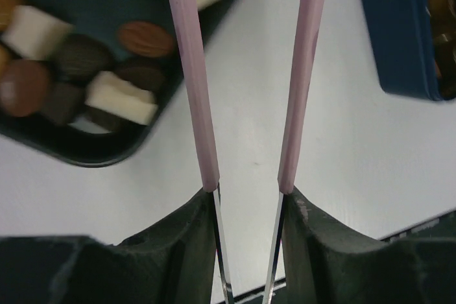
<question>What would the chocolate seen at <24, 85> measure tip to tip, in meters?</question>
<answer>0.037 meters</answer>
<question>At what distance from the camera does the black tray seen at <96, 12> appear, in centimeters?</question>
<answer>17.9 centimeters</answer>
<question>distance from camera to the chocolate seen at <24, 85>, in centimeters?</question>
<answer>16.4 centimeters</answer>
